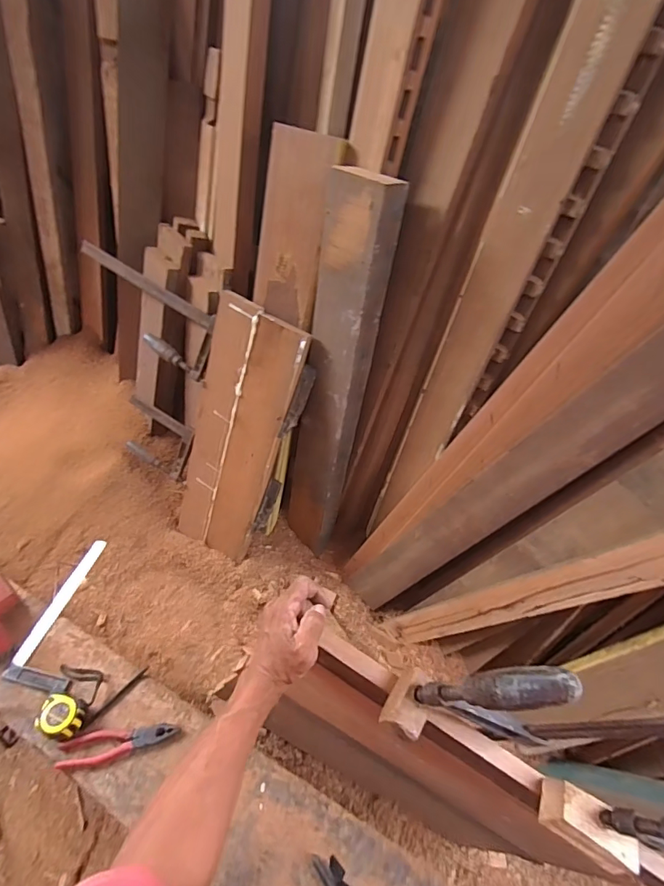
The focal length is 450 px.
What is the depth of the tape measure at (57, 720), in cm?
77.0
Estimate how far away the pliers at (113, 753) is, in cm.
76.3
